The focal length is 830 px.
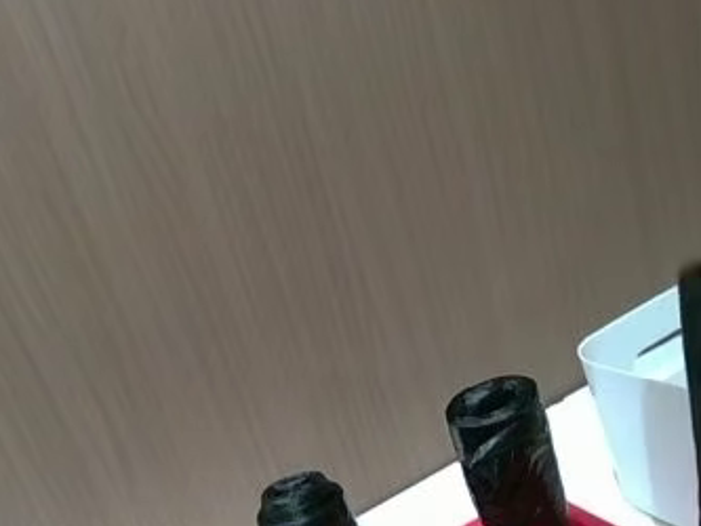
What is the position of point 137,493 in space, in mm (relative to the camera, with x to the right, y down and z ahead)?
(-144, 156, 548)

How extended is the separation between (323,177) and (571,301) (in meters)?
0.256

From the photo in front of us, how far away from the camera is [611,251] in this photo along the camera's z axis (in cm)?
72.1

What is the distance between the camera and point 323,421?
609 mm

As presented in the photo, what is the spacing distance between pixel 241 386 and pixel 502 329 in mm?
226

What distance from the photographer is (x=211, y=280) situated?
55.8 centimetres

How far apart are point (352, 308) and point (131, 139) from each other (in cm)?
19.6

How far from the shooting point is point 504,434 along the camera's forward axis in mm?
381

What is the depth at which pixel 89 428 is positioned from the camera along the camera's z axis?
529 millimetres

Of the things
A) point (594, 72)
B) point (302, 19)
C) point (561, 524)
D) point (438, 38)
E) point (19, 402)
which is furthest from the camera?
point (594, 72)

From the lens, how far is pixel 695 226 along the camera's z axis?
0.763 m

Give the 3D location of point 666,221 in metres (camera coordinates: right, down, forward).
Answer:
(0.280, -0.036, 0.746)

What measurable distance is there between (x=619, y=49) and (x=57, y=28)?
0.441 m

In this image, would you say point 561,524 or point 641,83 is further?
point 641,83

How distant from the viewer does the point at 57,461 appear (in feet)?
1.711

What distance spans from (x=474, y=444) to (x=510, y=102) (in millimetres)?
348

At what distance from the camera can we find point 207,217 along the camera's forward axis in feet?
1.815

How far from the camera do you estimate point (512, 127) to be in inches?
25.91

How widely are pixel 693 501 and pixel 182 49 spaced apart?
417 millimetres

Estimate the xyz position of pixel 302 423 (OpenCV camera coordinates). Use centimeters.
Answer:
(-3.6, 11.8, 60.1)

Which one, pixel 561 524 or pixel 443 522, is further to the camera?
pixel 443 522

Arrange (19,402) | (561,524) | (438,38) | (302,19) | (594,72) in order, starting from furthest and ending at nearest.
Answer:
(594,72) → (438,38) → (302,19) → (19,402) → (561,524)

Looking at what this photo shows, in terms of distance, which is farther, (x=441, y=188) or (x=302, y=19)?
(x=441, y=188)
